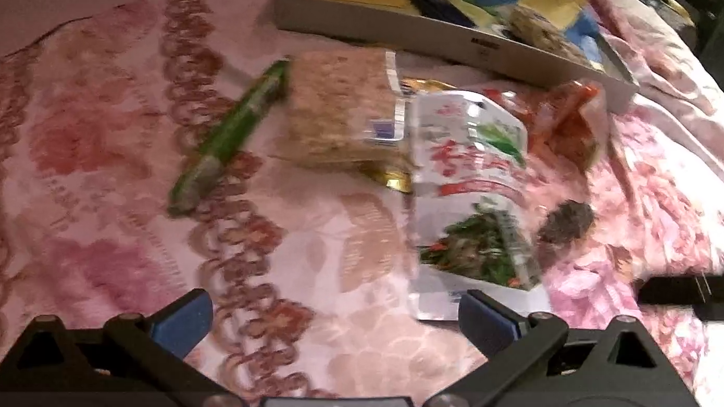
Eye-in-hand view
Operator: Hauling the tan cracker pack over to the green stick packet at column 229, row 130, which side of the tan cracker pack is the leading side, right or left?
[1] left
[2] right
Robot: 1
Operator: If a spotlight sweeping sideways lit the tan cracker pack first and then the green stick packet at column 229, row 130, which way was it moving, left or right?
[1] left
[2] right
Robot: 1
